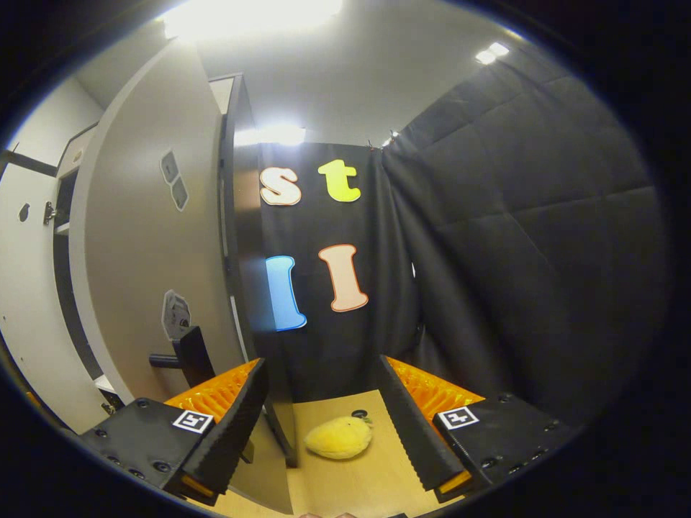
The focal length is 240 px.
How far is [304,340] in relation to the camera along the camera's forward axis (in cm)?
83.7

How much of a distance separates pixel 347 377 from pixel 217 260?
0.918 meters

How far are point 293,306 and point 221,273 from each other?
55.2cm

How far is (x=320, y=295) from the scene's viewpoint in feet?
3.018

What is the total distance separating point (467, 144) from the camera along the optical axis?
62.3cm

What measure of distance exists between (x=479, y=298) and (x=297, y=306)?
0.672 metres

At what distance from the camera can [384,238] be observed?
1.107 metres

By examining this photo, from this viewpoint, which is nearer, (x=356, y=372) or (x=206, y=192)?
(x=206, y=192)

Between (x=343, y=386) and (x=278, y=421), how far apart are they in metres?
0.689

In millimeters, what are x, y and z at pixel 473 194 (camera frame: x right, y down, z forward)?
(434, -244, 658)

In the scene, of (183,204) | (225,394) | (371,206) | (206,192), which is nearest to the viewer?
(225,394)

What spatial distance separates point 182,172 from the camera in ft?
0.543

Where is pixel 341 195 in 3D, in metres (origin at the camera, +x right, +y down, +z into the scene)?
(-0.014, -0.356, 1.088)

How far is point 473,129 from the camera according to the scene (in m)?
0.570

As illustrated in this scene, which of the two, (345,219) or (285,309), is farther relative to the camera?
(345,219)

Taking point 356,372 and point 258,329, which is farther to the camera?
point 356,372

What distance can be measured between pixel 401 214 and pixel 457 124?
58.1 cm

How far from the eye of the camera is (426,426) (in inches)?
2.51

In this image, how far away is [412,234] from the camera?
103.2cm

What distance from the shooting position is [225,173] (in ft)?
0.913

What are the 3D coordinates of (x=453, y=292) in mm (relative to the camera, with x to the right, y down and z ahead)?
(429, 146, 828)

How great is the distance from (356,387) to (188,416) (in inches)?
42.69

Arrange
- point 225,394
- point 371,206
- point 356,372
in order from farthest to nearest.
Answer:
point 371,206, point 356,372, point 225,394
